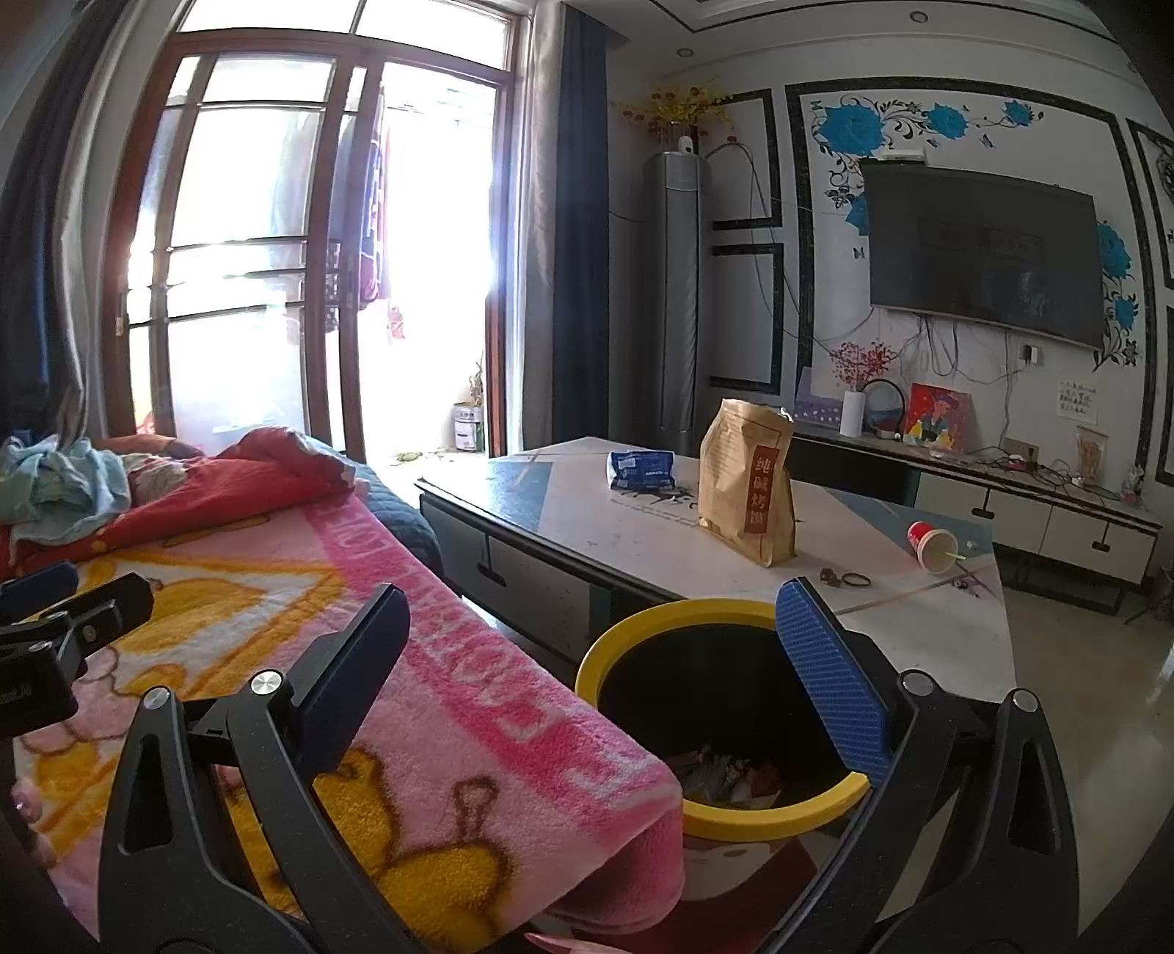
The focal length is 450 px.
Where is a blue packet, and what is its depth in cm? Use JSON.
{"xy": [643, 470], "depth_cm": 106.4}
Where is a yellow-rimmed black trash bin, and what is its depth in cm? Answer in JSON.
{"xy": [727, 705], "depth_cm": 44.3}
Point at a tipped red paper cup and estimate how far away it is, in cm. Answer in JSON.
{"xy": [932, 547], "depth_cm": 60.8}
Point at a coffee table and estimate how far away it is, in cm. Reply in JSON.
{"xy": [573, 514], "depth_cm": 91.0}
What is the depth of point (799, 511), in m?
0.92
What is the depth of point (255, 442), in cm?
57.7
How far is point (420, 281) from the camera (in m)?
2.30
